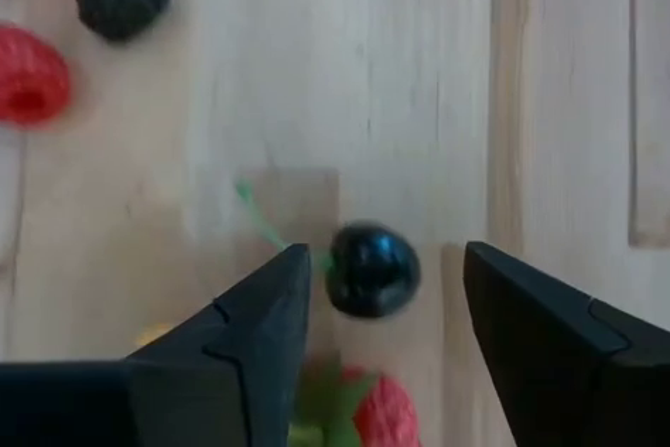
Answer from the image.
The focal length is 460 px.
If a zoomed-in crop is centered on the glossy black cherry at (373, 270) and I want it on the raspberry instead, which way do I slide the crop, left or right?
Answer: left
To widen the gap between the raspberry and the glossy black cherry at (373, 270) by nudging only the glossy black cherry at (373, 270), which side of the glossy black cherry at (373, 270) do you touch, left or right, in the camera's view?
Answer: left
